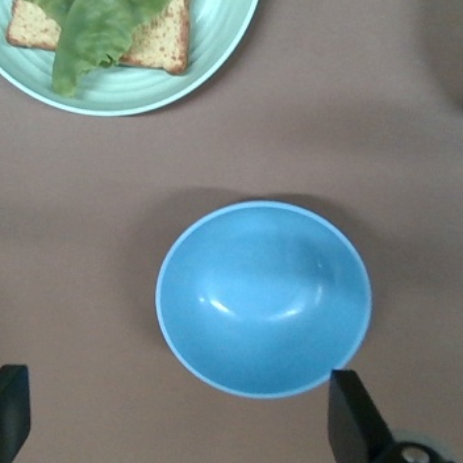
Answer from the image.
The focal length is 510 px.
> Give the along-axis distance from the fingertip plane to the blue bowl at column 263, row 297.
201 mm
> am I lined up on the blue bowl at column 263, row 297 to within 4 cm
Nope
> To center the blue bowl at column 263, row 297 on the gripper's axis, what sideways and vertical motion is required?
Right 47 mm, down 23 mm
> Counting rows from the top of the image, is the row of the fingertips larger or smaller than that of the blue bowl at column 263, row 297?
Larger
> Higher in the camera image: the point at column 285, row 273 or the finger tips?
The point at column 285, row 273
